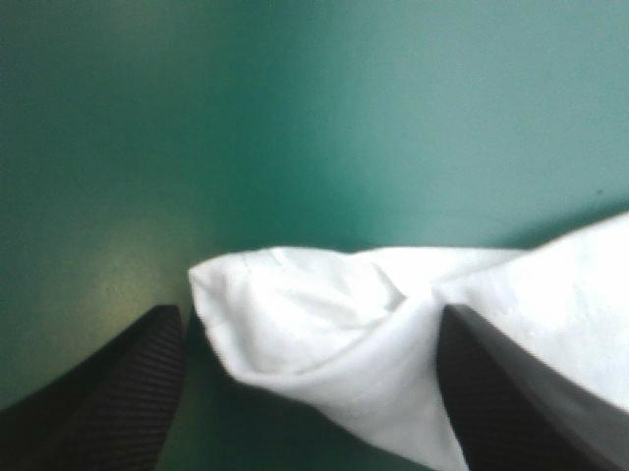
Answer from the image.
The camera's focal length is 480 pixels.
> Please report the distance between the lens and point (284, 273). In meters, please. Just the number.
0.12
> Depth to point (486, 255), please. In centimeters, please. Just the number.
12
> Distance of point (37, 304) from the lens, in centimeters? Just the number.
13
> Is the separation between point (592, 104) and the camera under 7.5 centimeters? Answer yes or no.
No.
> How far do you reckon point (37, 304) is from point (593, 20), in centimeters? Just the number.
17
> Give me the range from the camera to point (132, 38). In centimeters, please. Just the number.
14
